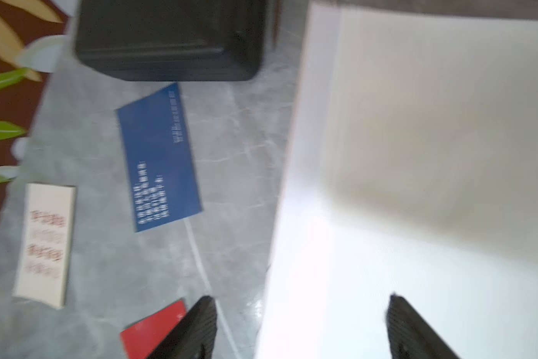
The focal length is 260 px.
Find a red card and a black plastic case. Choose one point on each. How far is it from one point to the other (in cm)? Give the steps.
Red card: pixel (148, 331), depth ≈ 28.7 cm
Black plastic case: pixel (171, 22), depth ≈ 22.6 cm
Offset in the image plane ≈ 29.3 cm
Depth offset = 28.7 − 22.6 = 6.1 cm
Total distance = √(offset in the image plane² + depth offset²) = √(29.3² + 6.1²) = 29.9 cm
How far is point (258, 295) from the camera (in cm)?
25.3
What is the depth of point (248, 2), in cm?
22.5
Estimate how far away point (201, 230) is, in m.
0.28
